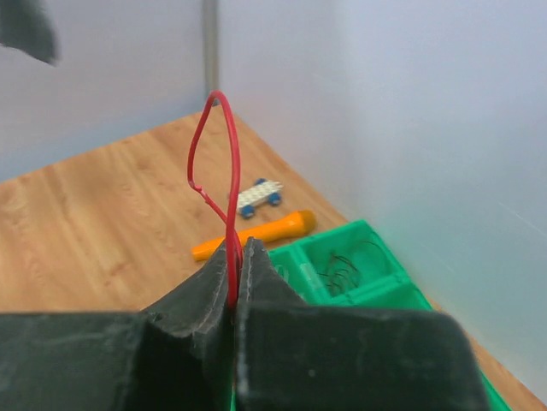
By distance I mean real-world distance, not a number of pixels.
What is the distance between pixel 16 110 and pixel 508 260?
0.88 m

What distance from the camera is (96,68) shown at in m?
0.73

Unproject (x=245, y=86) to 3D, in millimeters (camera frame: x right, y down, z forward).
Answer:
(-66, -275, 849)

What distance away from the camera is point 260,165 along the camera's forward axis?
0.83 m

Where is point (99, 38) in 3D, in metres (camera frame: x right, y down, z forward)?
(-0.346, -0.330, 0.703)

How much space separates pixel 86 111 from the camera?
2.564 ft

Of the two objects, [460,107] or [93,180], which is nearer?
[460,107]

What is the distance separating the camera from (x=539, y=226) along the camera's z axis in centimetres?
45.7

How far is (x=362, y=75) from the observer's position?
1.883 ft

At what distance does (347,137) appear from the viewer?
657 millimetres

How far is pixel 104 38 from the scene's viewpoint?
708 mm

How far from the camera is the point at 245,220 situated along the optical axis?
0.72 m

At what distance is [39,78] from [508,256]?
84.7 cm

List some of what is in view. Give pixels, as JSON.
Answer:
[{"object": "red cable", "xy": [232, 193]}]

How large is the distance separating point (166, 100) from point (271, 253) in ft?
1.73

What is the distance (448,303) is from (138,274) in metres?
0.53

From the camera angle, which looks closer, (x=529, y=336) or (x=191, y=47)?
(x=529, y=336)

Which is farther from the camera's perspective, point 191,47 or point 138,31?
point 191,47
